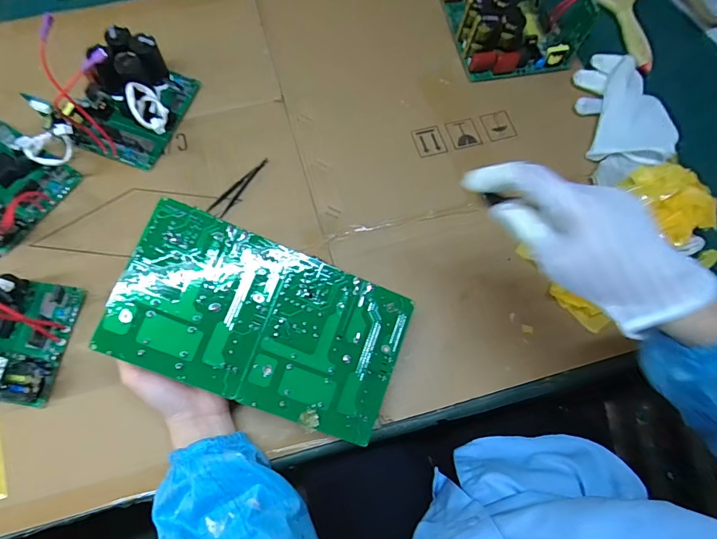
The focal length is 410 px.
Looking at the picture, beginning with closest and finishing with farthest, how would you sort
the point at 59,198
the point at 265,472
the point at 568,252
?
1. the point at 568,252
2. the point at 265,472
3. the point at 59,198

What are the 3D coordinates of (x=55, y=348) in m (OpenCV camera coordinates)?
(-0.299, 0.078, 0.377)

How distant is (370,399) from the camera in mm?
355

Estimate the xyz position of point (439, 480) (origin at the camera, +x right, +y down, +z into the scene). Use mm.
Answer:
(98, 264, 495)

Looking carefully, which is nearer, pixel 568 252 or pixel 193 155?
pixel 568 252

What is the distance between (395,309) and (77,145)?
1.375ft

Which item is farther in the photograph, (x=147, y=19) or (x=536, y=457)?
(x=147, y=19)

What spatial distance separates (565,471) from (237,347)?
0.38 meters

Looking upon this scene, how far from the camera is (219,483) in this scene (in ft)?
1.02

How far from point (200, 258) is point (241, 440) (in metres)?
0.17

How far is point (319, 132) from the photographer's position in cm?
51.6

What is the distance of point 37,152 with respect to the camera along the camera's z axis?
16.84 inches

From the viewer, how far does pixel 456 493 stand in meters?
0.43

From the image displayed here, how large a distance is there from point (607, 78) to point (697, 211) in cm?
21.3

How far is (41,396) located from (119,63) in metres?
0.36

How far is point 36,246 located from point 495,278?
497 mm

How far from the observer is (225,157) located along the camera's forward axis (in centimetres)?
48.7

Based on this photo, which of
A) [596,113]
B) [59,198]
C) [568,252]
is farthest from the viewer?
[596,113]

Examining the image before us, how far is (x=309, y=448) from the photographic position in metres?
0.38

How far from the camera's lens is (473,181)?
1.100 ft

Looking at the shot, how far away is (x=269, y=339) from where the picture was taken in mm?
342

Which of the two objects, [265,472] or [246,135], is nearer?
[265,472]

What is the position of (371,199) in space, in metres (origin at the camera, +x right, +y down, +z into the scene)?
(0.012, -0.079, 0.486)
